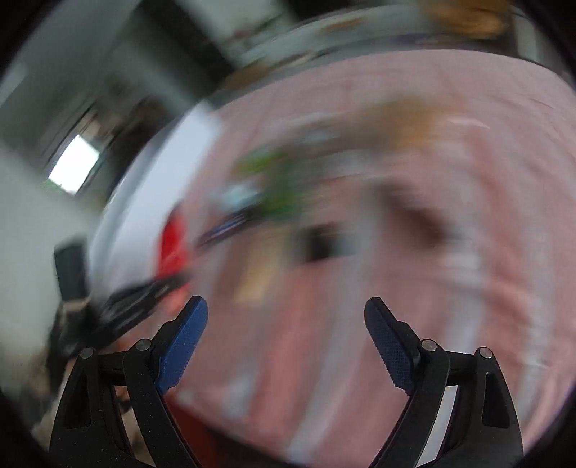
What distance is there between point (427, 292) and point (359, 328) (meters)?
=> roughly 0.063 m
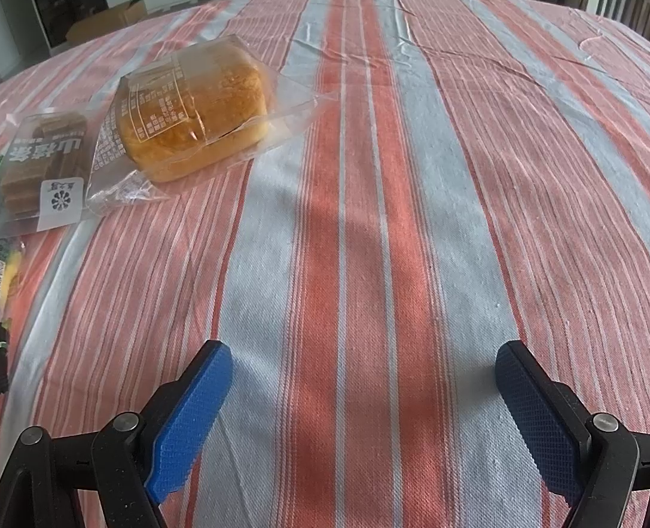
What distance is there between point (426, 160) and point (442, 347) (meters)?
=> roughly 0.101 m
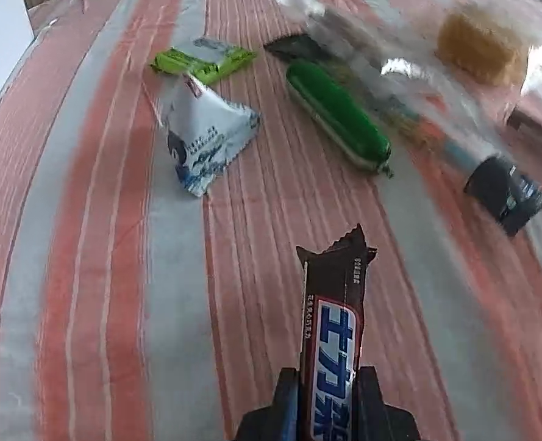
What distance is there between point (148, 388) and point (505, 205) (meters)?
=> roughly 0.178 m
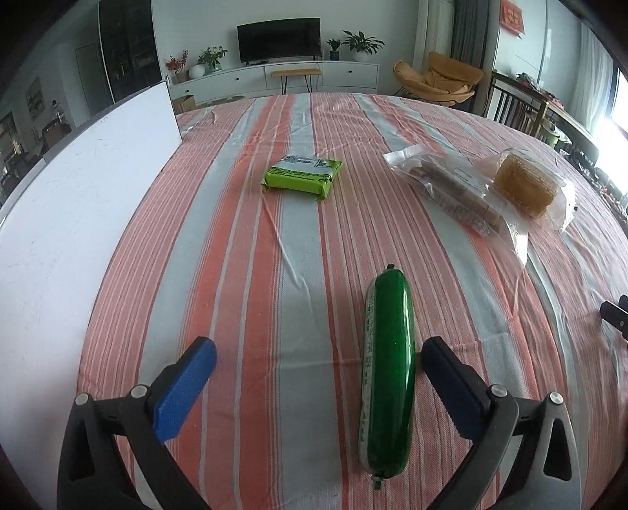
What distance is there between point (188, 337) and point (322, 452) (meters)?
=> roughly 0.090 m
